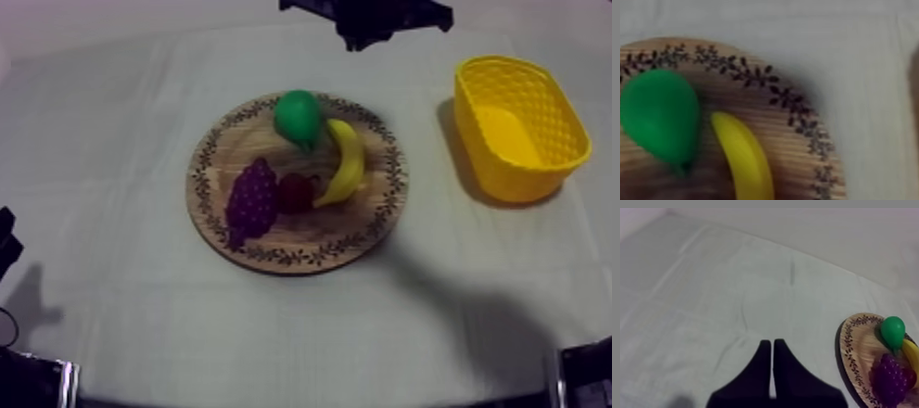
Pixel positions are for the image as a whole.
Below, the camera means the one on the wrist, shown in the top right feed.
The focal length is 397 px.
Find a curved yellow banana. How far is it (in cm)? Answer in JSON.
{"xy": [748, 175], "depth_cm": 30.1}
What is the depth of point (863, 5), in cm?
33.8
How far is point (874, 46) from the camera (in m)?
0.34
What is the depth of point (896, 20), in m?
0.34
